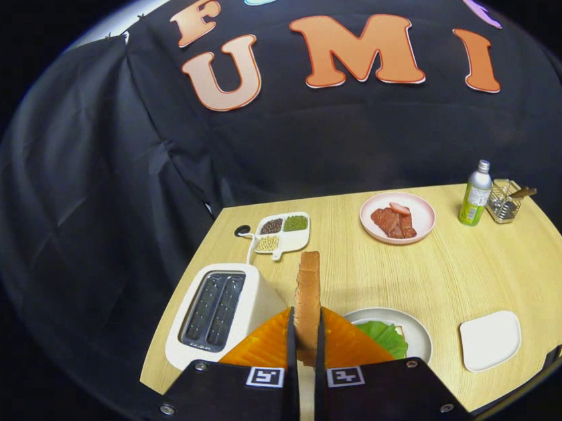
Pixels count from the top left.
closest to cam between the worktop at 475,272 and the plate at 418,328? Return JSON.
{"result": "plate"}

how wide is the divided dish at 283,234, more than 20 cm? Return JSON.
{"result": false}

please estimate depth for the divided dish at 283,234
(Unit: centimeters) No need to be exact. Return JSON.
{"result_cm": 57}

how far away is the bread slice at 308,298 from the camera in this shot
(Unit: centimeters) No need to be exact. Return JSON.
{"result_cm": 13}

